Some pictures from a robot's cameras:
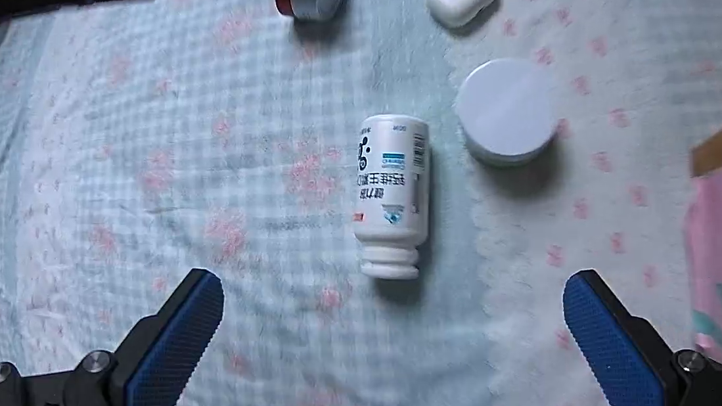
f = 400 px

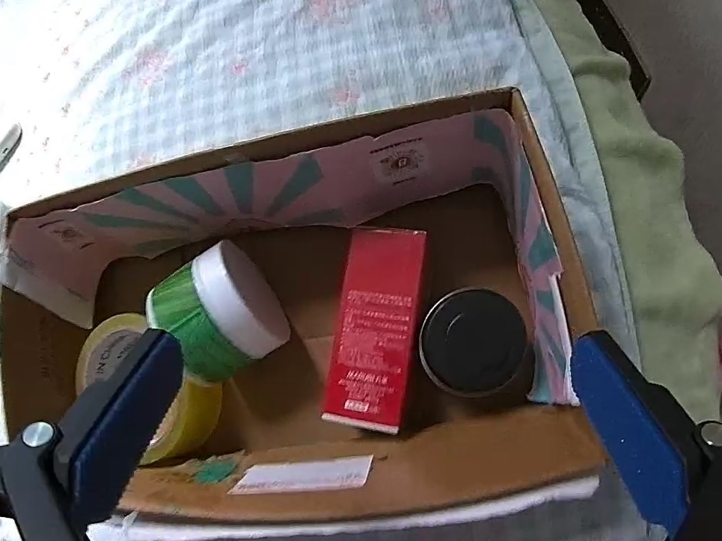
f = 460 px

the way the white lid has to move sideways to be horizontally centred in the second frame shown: right.
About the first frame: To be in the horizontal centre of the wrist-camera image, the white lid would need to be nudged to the left.
